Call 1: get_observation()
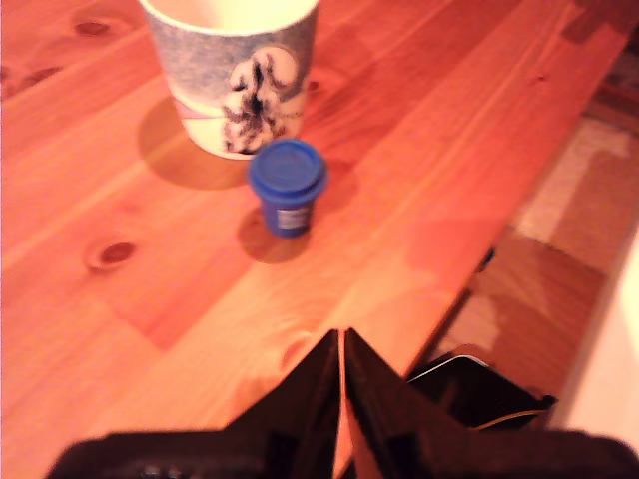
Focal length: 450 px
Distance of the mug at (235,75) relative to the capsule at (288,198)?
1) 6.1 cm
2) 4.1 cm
1) 6.1 cm
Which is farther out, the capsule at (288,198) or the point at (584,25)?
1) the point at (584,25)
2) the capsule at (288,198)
1) the point at (584,25)
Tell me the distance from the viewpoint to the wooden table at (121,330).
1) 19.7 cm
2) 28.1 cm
1) 19.7 cm
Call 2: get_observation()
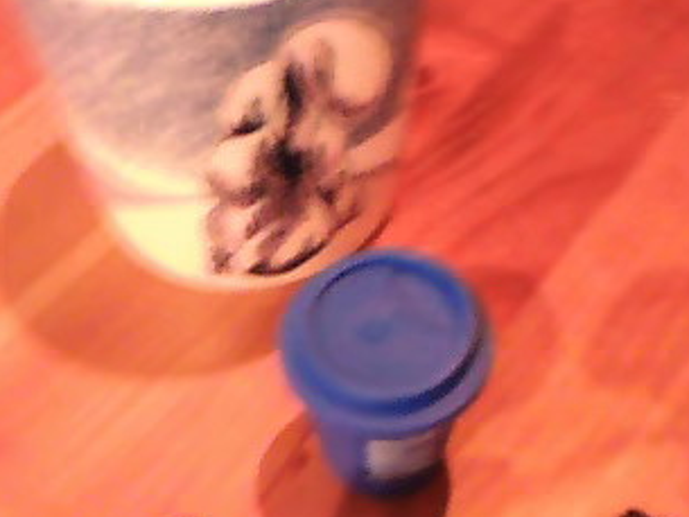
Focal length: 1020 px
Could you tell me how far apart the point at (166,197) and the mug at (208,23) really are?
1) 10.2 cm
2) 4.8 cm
2) 4.8 cm
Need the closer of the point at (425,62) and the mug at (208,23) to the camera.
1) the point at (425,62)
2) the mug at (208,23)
2) the mug at (208,23)
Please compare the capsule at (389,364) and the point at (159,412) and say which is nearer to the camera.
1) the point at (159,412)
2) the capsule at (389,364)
2) the capsule at (389,364)
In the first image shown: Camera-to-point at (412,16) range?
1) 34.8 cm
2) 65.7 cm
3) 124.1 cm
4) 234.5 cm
1) 34.8 cm
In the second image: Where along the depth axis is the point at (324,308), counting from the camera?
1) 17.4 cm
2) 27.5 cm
1) 17.4 cm
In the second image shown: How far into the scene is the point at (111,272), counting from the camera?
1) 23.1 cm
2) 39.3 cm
1) 23.1 cm
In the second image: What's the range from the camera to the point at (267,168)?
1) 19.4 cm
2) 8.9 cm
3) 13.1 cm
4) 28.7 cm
1) 19.4 cm
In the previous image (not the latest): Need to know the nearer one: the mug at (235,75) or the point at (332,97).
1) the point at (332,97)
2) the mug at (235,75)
2) the mug at (235,75)
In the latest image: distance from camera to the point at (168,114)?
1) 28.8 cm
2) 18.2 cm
2) 18.2 cm
